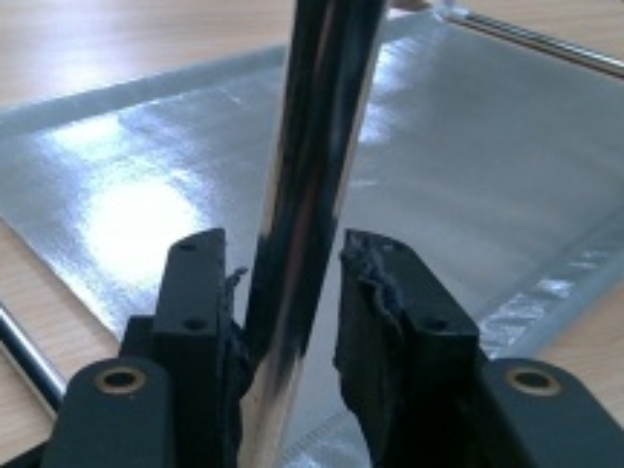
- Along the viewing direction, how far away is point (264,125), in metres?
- 0.362 metres
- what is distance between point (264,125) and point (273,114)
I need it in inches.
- 0.7 inches
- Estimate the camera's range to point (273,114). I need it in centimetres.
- 37.8 centimetres
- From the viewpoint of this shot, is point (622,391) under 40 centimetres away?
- yes
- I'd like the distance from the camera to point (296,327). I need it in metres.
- 0.090 metres
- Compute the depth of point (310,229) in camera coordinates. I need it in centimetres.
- 8.3 centimetres
